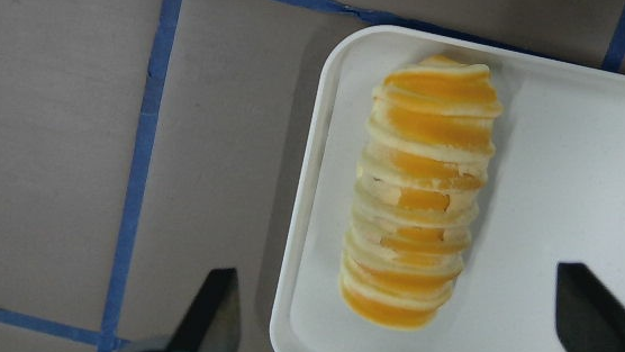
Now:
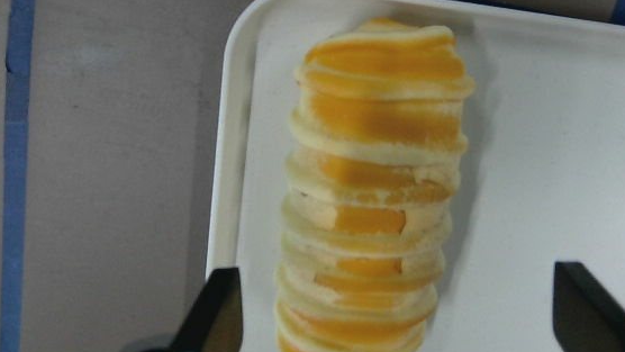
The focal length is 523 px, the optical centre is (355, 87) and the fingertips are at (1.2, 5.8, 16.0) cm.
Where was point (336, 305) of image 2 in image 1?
[394, 261]
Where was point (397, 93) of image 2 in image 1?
[452, 111]
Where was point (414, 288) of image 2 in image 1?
[450, 252]
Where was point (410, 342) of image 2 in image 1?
[443, 294]
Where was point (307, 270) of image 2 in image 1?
[374, 234]
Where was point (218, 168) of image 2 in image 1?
[307, 158]
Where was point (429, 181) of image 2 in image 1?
[468, 175]
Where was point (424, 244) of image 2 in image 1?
[461, 220]
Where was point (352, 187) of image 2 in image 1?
[415, 175]
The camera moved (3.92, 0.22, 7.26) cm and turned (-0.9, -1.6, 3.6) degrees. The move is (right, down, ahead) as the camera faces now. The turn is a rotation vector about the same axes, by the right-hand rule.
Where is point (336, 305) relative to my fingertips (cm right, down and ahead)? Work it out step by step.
In image 1: (394, 261)
Lens distortion: small
Without the rotation = (394, 261) rotated by (0.9, 1.6, -3.6) degrees = (419, 249)
Disparity in x = 419 - 336 = 83 px
Pixels from centre = 419 - 355 = 64 px
Depth = (focal length · move right - pixels from centre · move ahead) / disparity = (523 · 3.92 - 64 · 7.26) / 83 = (2050.16 - 464.64) / 83 = 1585.52 / 83 = 19.1 cm
Right of the camera = (x - centre x) · depth / focal length = (336 - 355) · 19.1 / 523 = -0.7 cm
Down from the camera = (y - centre y) · depth / focal length = (305 - 87) · 19.1 / 523 = 8.0 cm
Offset = (right, down, depth) - fingertips = (-0.7, 8.0, 19.1) - (1.2, 5.8, 16.0) = (-1.9, 2.2, 3.1) cm
Between the fingers? no
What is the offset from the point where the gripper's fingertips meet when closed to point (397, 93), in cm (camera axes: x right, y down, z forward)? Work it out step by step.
In image 1: (452, 111)
Lens distortion: small
Without the rotation = (452, 111) rotated by (0.9, 1.6, -3.6) degrees = (468, 96)
Disparity in x = 468 - 397 = 71 px
Pixels from centre = 468 - 355 = 113 px
Depth = (focal length · move right - pixels from centre · move ahead) / disparity = (523 · 3.92 - 113 · 7.26) / 71 = (2050.16 - 820.38) / 71 = 1229.78 / 71 = 17.3 cm
Right of the camera = (x - centre x) · depth / focal length = (397 - 355) · 17.3 / 523 = 1.4 cm
Down from the camera = (y - centre y) · depth / focal length = (93 - 87) · 17.3 / 523 = 0.2 cm
Offset = (right, down, depth) - fingertips = (1.4, 0.2, 17.3) - (1.2, 5.8, 16.0) = (0.2, -5.6, 1.3) cm
Between the fingers? no
